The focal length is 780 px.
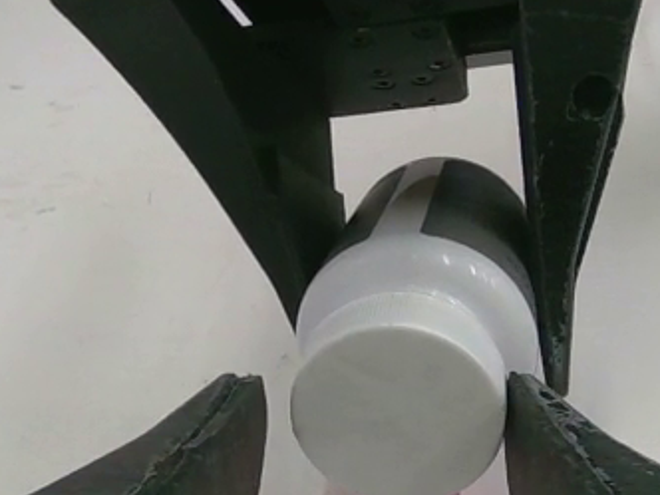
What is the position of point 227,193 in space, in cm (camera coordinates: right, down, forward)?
(-2.2, -1.1, 17.0)

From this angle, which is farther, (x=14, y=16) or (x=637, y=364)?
(x=14, y=16)

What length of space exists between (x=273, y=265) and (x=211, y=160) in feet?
0.093

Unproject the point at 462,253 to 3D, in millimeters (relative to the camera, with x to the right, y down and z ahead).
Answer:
(26, 1, 149)

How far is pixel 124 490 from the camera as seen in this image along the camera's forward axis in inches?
3.52

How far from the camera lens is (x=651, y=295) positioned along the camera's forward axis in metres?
0.342

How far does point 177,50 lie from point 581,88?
0.242 ft

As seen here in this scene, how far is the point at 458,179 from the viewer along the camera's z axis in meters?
0.187

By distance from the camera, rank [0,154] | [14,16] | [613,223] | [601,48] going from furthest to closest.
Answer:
[14,16] → [0,154] → [613,223] → [601,48]

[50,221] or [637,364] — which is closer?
[637,364]

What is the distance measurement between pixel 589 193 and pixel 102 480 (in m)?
0.107

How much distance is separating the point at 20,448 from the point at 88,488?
12.33 inches

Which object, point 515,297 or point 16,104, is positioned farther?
point 16,104

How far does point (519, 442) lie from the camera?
12.5 centimetres

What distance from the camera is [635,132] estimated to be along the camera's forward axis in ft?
1.347

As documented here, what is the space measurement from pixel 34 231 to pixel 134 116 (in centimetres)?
10.5

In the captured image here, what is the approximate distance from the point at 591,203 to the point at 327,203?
70mm

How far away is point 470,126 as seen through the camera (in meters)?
0.444

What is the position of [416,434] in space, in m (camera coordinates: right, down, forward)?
(0.016, 0.034, 0.138)

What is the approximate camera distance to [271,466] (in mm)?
332

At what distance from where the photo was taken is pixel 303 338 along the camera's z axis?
0.524ft

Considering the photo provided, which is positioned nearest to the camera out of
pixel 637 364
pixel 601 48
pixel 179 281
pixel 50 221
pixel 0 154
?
pixel 601 48

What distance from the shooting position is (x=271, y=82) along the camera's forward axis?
176 mm
